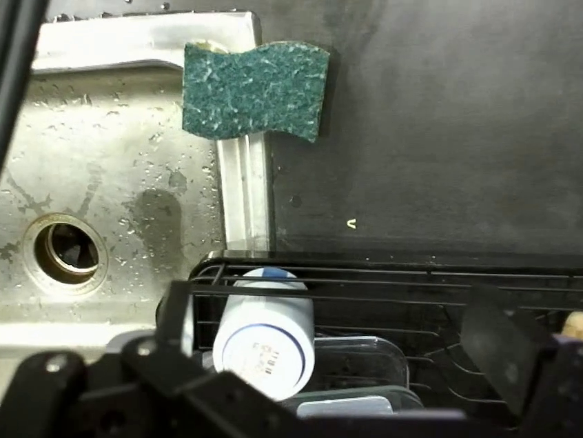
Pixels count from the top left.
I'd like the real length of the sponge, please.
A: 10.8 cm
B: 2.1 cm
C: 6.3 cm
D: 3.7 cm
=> A
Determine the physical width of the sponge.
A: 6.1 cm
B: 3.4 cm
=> A
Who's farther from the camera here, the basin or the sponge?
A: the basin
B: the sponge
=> A
